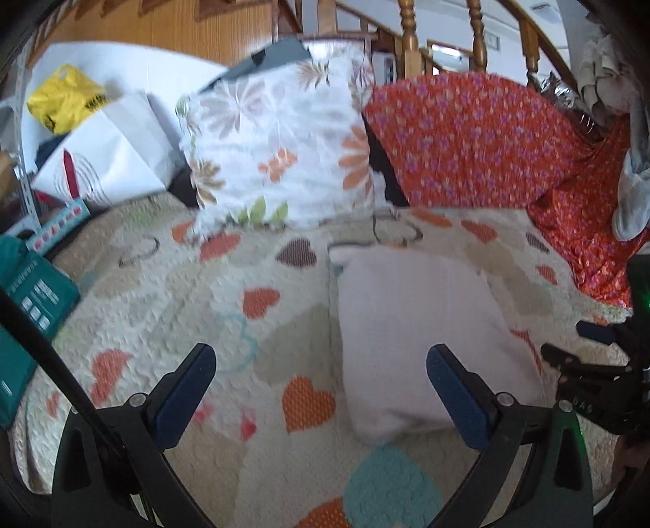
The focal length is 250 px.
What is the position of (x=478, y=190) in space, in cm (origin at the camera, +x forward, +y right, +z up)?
(54.6, 41.8, 21.9)

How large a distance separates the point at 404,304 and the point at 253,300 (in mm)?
206

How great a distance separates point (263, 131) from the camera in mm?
441

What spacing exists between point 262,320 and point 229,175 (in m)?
0.324

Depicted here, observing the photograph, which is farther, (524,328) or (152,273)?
(152,273)

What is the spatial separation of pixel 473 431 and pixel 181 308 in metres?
0.374

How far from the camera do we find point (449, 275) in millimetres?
312

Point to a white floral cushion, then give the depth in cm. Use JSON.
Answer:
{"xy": [280, 146], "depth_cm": 44.9}

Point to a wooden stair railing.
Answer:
[406,36]

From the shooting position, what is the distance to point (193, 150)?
494 mm

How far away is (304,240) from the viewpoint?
17.92 inches

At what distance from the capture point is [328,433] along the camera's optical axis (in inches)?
7.65

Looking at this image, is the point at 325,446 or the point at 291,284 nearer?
the point at 325,446

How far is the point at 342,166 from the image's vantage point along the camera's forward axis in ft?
1.491

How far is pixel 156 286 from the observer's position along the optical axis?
361mm

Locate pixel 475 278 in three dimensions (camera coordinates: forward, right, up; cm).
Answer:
(31.3, 22.3, -0.9)

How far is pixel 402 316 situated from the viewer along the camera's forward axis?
25.0 cm

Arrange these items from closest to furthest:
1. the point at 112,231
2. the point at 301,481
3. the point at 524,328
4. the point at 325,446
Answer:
the point at 301,481, the point at 325,446, the point at 524,328, the point at 112,231

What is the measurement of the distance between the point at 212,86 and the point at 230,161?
26.2 centimetres
